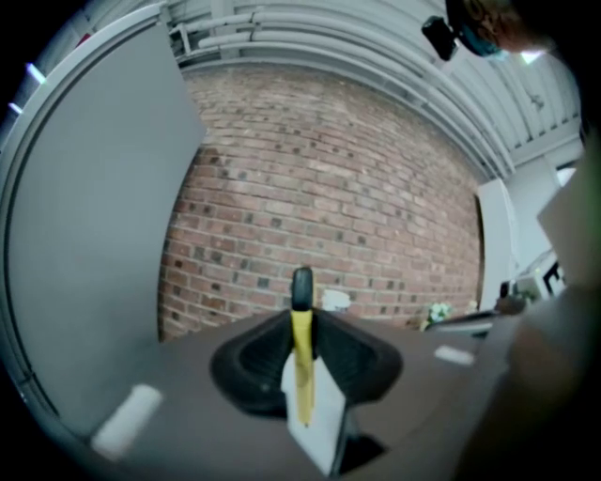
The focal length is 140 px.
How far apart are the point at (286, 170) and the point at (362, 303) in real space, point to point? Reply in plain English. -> Best guess: 641 mm.
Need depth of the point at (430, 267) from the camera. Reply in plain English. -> It's 603 mm away.
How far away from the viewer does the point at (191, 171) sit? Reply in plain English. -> Its depth is about 500 mm.
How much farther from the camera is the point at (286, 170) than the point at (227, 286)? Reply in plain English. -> Estimated 76 mm.
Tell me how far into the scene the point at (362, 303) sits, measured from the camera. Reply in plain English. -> I'd say 533 mm.
